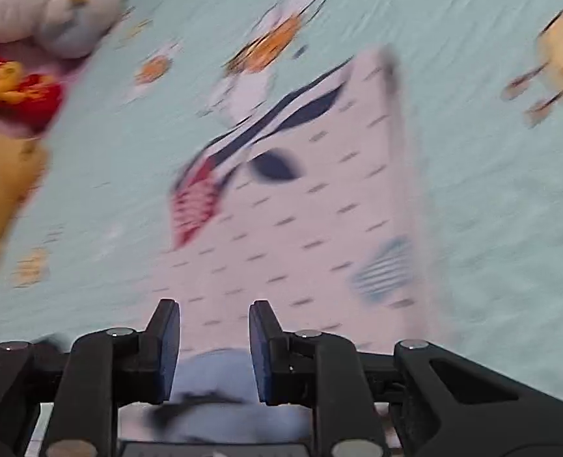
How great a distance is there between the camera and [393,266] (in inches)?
7.87

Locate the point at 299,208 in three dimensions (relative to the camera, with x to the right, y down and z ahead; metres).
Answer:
(0.010, -0.010, 0.258)

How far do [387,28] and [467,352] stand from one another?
23.5 centimetres

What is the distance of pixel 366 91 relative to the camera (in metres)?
0.266

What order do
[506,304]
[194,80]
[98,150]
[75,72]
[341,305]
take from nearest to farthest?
[506,304], [341,305], [194,80], [98,150], [75,72]

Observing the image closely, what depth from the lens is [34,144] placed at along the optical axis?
3.156 feet

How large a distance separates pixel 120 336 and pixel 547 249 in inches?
6.25

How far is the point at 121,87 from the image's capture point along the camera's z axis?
78.7 cm

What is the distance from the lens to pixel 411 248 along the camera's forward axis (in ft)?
0.662

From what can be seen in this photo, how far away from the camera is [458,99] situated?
0.790 ft

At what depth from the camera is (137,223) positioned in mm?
463

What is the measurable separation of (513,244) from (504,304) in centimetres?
2.6

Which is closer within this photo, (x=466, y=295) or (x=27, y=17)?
(x=466, y=295)

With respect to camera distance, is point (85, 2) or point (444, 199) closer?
point (444, 199)

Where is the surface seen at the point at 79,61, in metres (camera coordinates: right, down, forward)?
(-0.645, -0.539, 1.404)

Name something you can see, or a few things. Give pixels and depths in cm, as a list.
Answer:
- quilt (541,227): 17.8 cm

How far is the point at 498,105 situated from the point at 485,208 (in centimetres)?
5.7

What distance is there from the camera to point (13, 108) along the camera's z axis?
116.2 cm
